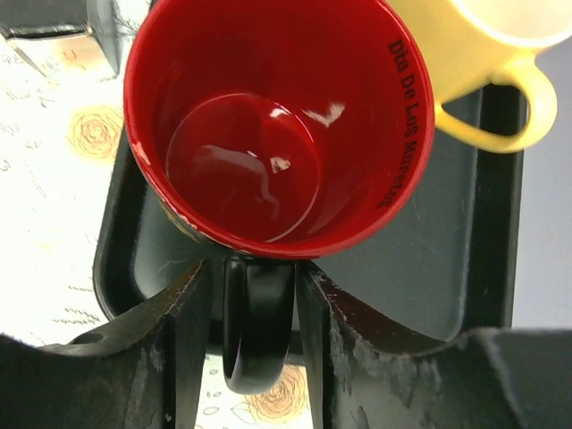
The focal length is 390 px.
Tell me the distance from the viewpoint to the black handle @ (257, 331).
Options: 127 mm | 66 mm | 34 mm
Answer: 127 mm
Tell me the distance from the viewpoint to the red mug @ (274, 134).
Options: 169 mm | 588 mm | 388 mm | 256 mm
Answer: 169 mm
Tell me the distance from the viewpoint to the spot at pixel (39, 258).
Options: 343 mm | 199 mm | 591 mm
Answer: 199 mm
